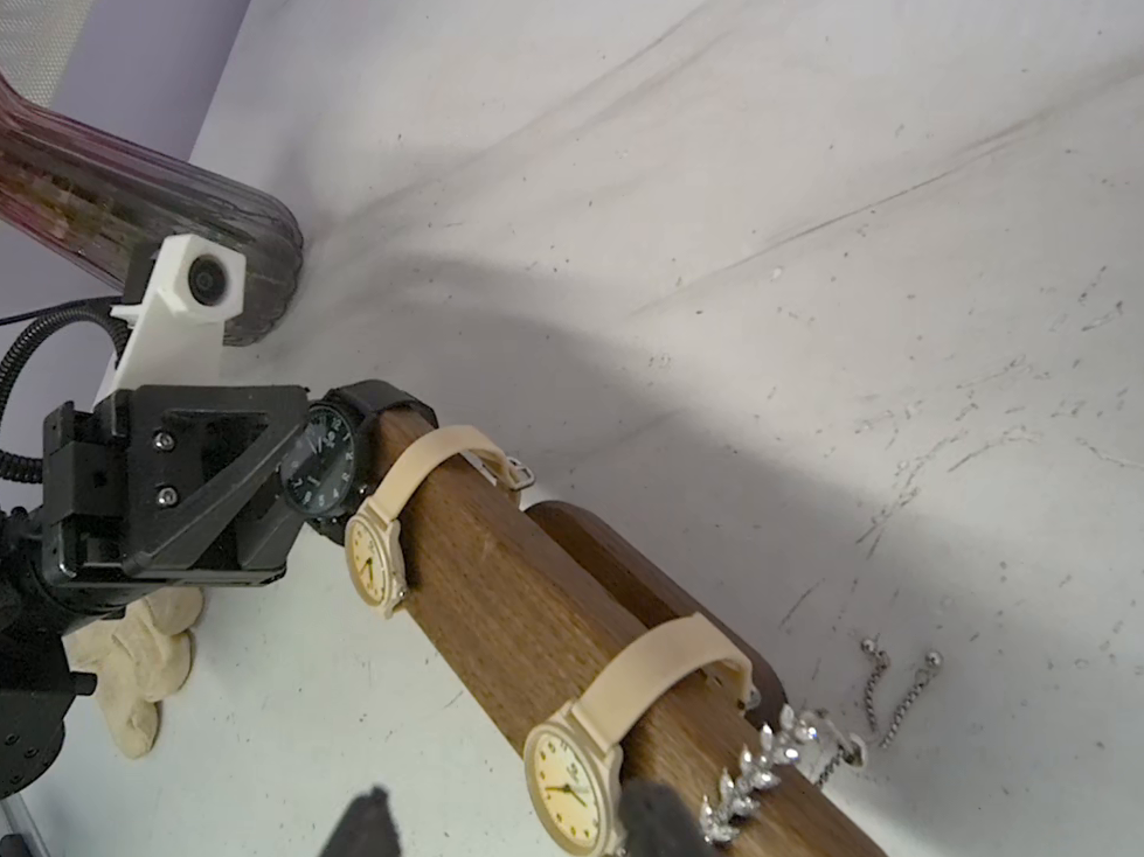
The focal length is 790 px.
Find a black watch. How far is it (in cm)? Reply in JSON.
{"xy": [326, 471], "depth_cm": 29.0}
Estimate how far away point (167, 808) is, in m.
0.448
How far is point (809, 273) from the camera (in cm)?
29.7
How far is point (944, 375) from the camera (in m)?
0.258
